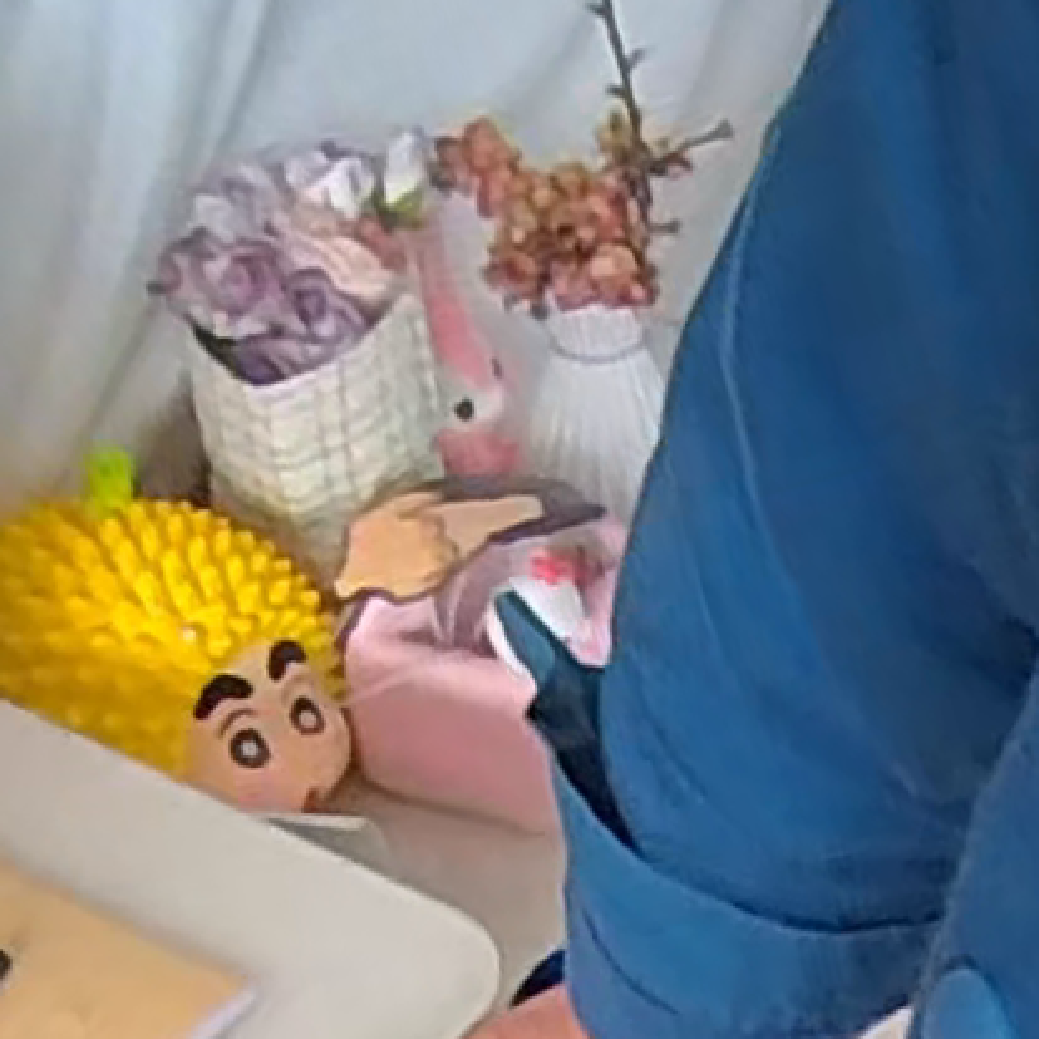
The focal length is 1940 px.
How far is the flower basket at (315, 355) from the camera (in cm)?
99.3
